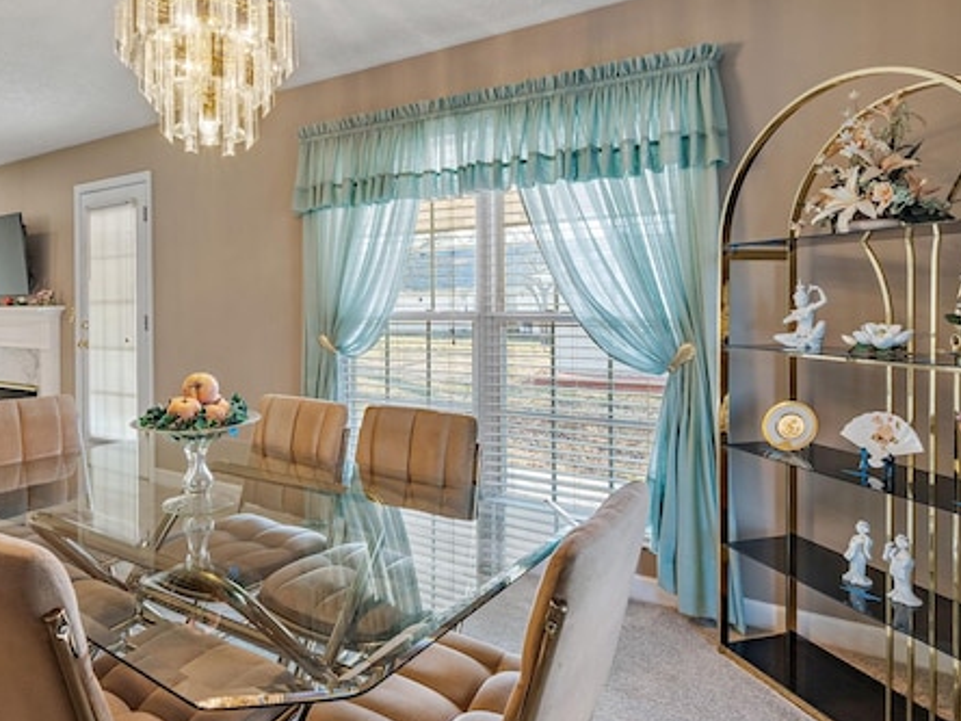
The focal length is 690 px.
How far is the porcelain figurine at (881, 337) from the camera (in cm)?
207.4
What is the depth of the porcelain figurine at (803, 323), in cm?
235.7
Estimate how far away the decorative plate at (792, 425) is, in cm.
238.7
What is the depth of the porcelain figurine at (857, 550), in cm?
222.1
